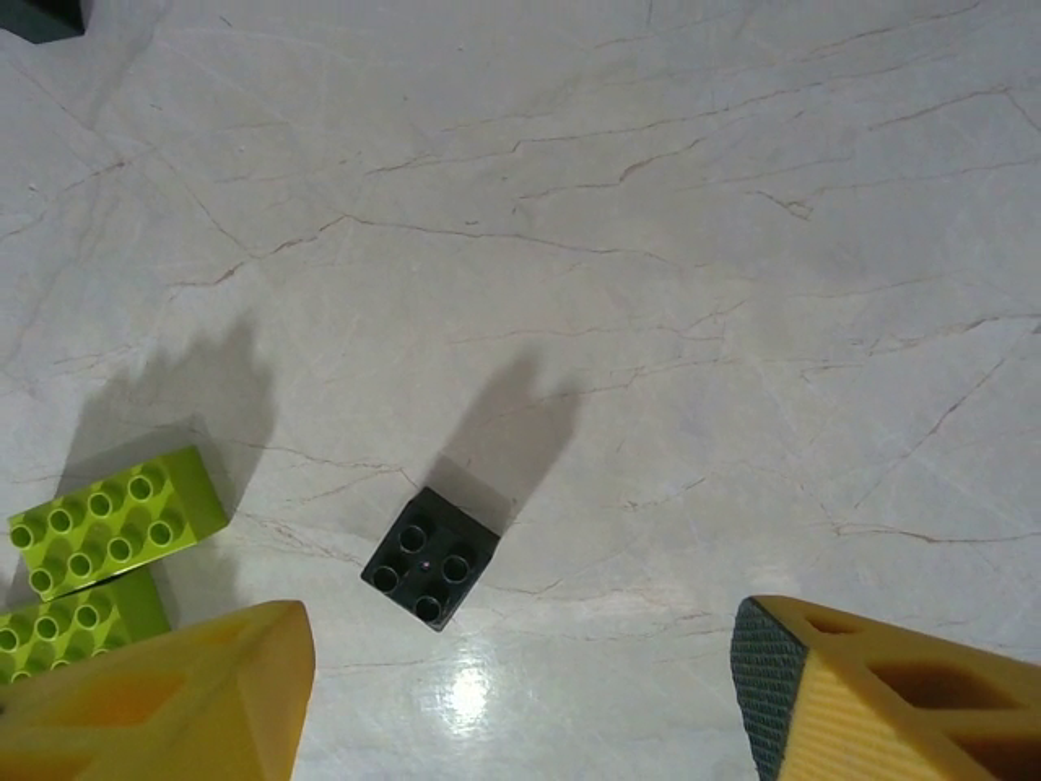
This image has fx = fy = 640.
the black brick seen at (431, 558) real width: 0.03 m
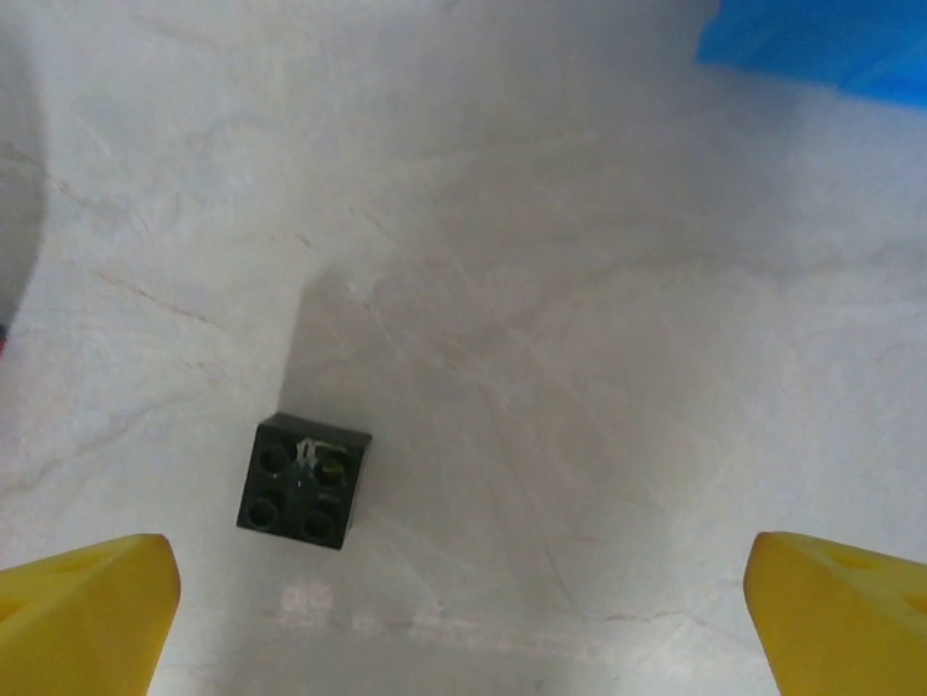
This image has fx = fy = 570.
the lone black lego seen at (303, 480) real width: 0.03 m
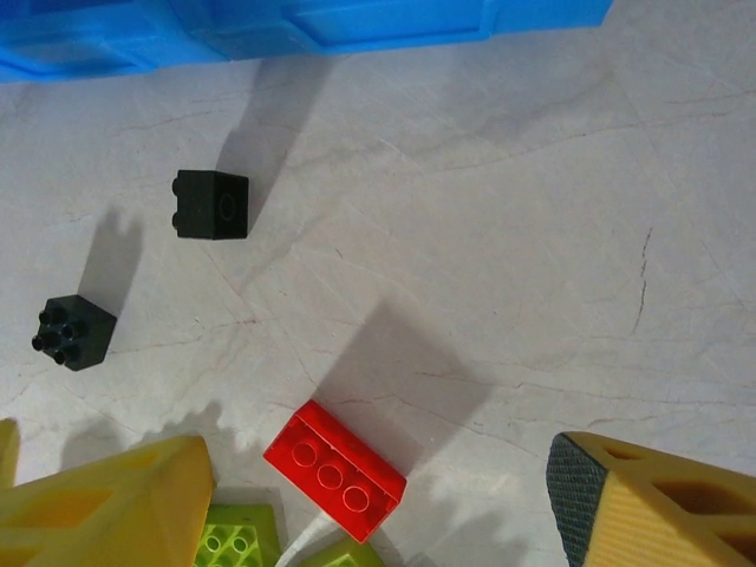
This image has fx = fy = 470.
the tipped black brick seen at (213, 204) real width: 0.03 m
